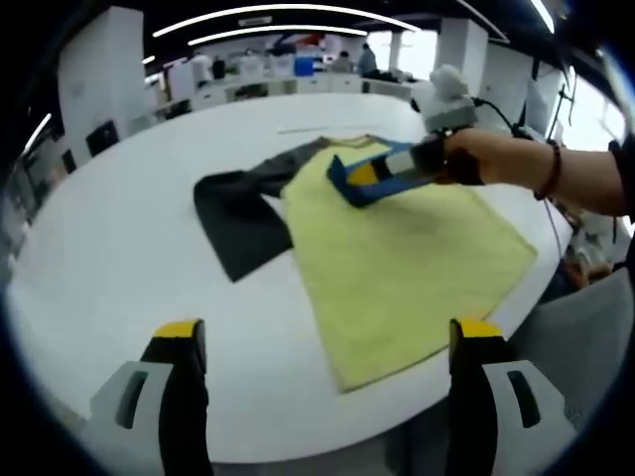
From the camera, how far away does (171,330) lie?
0.239 ft

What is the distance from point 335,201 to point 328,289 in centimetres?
13.2

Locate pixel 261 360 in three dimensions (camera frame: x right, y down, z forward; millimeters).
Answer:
(-53, 104, 148)

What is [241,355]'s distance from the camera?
14.9 cm

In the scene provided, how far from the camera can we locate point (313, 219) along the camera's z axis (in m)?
0.261

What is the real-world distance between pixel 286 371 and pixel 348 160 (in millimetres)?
343

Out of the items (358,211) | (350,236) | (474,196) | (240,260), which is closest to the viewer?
(240,260)

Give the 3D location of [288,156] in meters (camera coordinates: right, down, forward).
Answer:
(-0.069, -0.147, 0.368)

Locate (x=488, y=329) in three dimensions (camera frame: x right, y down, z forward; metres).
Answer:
(0.084, 0.048, 0.076)

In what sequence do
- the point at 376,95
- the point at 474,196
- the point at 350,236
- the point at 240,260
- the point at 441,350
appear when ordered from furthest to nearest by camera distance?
the point at 376,95 → the point at 474,196 → the point at 350,236 → the point at 240,260 → the point at 441,350

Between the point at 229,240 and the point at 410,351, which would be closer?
the point at 410,351

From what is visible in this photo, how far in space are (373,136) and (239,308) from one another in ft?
1.519

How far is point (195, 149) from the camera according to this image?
0.440 metres

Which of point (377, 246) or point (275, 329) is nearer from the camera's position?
point (275, 329)

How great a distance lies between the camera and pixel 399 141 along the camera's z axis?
0.467 meters

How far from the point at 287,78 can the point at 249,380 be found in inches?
99.59

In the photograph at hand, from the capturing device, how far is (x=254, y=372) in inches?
5.49

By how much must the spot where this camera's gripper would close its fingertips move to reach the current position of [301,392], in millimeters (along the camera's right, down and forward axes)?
(-17, 72, 7)

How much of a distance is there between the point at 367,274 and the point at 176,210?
0.305 meters

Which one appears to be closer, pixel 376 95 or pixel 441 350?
pixel 441 350

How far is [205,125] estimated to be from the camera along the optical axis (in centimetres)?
58.3

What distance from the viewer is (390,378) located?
0.139 m

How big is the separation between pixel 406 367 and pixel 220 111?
100.5 cm

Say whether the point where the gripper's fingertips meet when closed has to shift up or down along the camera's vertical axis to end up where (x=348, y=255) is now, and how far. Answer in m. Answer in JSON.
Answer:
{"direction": "up", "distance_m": 0.029}

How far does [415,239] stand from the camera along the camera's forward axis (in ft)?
0.800

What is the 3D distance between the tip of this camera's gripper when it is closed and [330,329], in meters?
0.055

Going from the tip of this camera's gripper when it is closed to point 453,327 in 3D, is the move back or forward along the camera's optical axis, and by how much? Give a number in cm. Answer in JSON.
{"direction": "back", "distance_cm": 3.4}
